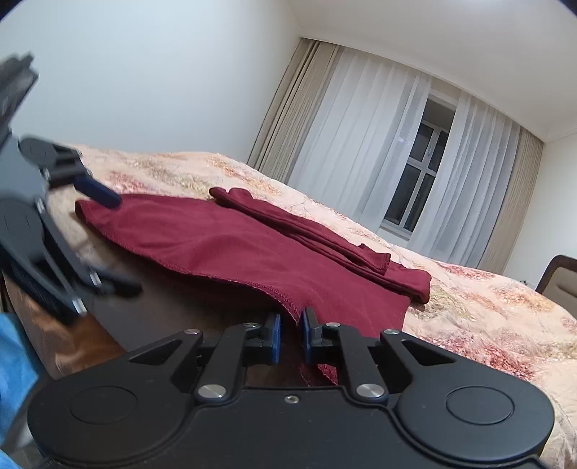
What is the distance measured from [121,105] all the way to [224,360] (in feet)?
5.986

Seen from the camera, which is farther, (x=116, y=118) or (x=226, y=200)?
(x=116, y=118)

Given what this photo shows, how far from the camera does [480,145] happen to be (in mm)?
2318

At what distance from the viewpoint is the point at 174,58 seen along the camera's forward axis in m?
1.395

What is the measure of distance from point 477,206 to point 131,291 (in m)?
3.147

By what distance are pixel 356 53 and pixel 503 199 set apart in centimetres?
239.7

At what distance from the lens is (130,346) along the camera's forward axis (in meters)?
0.190

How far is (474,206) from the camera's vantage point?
96.00 inches

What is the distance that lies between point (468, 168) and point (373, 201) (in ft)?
3.862

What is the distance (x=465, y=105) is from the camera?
7.524 ft

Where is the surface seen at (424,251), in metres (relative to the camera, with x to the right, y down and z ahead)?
(1.431, 0.032, 2.667)

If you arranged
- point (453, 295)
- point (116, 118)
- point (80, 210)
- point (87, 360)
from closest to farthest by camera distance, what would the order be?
point (87, 360) < point (80, 210) < point (453, 295) < point (116, 118)

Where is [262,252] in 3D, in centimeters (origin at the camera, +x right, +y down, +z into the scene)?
(-3.2, 0.5, 28.5)

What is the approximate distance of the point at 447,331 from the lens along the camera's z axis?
0.341 m

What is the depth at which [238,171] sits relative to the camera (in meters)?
0.919

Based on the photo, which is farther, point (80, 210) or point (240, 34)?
point (240, 34)

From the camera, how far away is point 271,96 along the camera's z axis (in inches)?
108.52

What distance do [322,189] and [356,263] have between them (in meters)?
2.540

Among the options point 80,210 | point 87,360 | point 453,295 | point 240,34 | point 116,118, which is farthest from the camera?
point 240,34

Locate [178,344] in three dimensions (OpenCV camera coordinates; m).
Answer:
(-0.038, 0.032, 0.081)

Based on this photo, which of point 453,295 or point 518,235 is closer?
point 453,295

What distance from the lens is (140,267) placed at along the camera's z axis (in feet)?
0.689

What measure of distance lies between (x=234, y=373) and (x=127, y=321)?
0.574 ft
